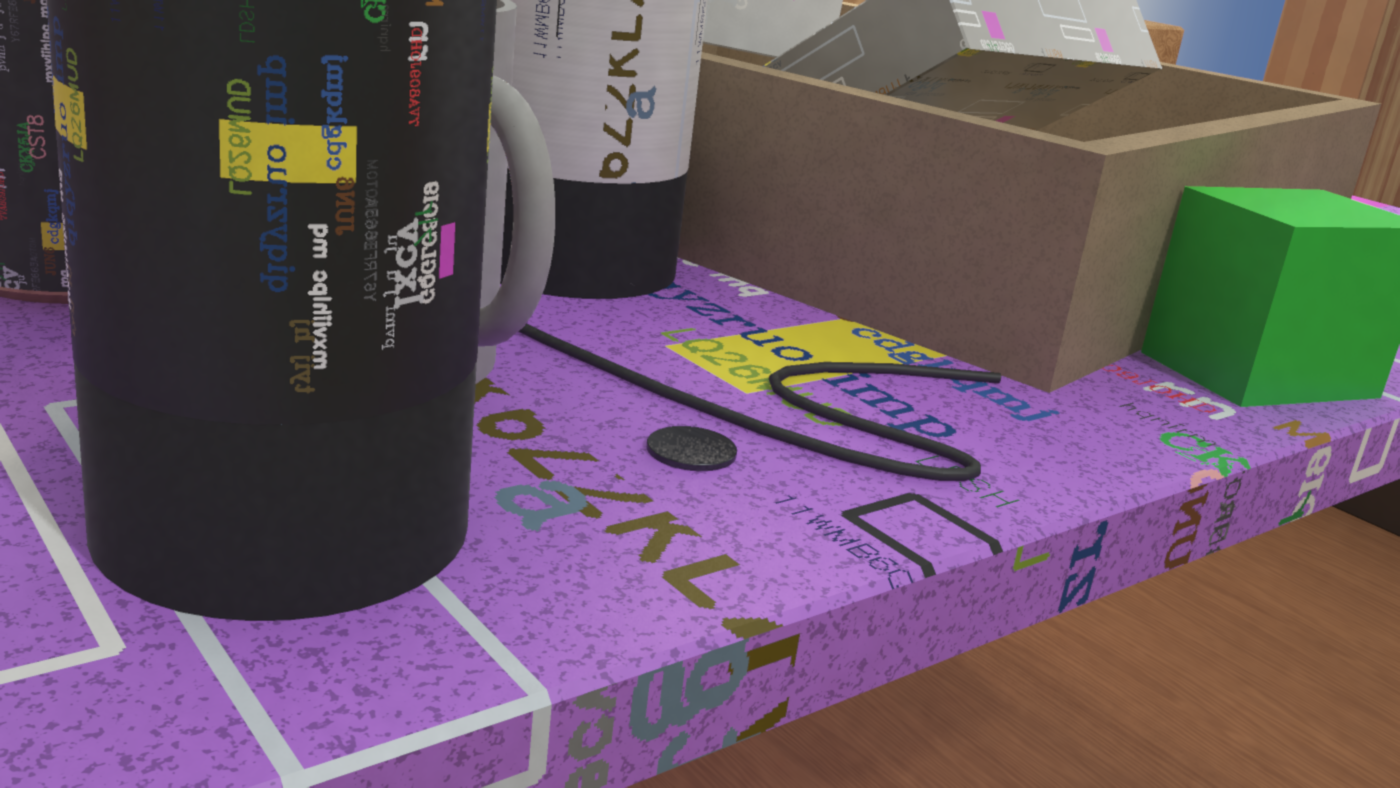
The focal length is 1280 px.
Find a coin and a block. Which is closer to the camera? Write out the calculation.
Coin: at (691, 448), depth ~ 32.4 cm
Block: at (1279, 296), depth ~ 39.4 cm
Compare the depths: 32.4 < 39.4
Closer to the camera: coin
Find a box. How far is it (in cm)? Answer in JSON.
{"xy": [983, 54], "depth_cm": 45.7}
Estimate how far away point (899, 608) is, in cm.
28.3
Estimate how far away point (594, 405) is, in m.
0.347
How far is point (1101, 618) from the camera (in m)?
1.532
